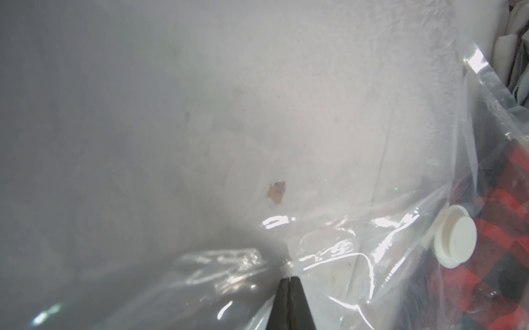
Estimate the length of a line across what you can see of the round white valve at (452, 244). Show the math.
Physical size ≈ 5.5 cm
Edge pixels: (443, 266), (467, 211)
Apparent size = √((467 − 443)² + (266 − 211)²) = 60 px
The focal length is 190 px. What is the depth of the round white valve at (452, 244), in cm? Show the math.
Depth = focal length × physical size ÷ apparent size = 190 × 5.5 ÷ 60 = 17.4 cm
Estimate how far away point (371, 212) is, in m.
0.124
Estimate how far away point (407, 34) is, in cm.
12.1
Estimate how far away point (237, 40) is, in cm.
6.9
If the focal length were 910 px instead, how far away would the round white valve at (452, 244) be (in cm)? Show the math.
Depth = focal length × physical size ÷ apparent size = 910 × 5.5 ÷ 60 = 83.4 cm
